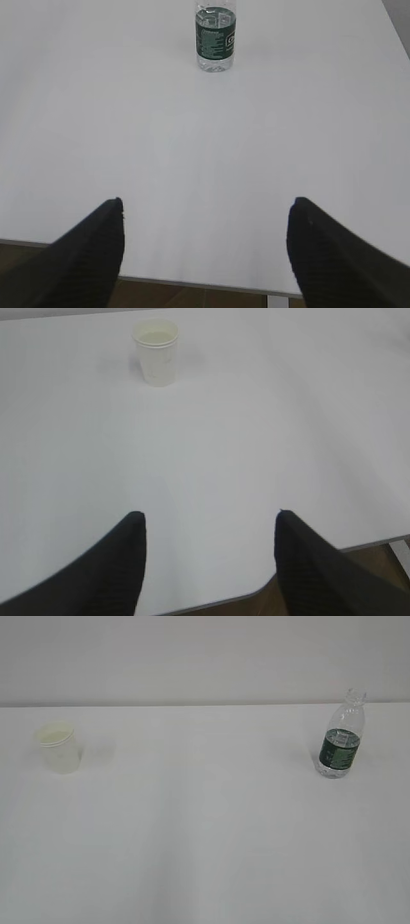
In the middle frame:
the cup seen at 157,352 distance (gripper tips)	401 mm
